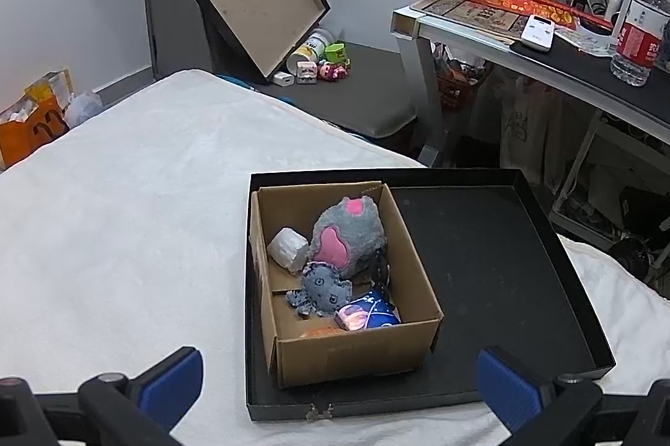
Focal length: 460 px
(1) To look directly at the black tray at (x=507, y=286), should a person sharing the camera's viewpoint turn right or left?
Solution: Right
(2) Rotating the image by a full turn, which half holds the black tray at (x=507, y=286), left or right?
Solution: Right
